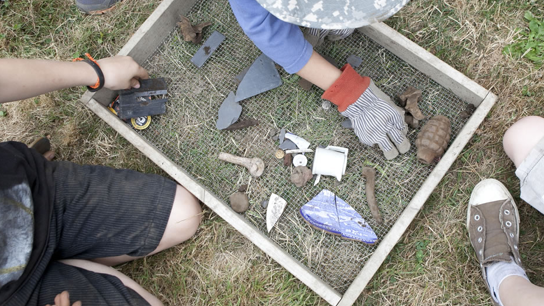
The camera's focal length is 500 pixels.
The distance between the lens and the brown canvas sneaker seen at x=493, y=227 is 893 mm.
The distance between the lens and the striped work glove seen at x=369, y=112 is 883 mm.
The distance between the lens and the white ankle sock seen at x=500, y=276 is 862 mm.
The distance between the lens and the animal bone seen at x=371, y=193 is 917 mm.
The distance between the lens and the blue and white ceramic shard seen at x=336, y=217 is 919 mm.
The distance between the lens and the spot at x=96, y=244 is 861 mm.
